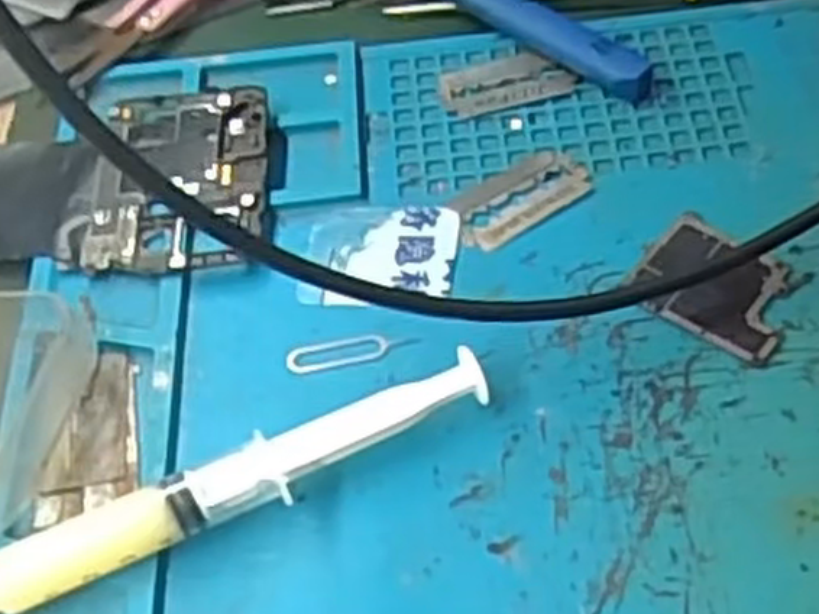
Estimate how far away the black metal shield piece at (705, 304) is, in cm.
28.8
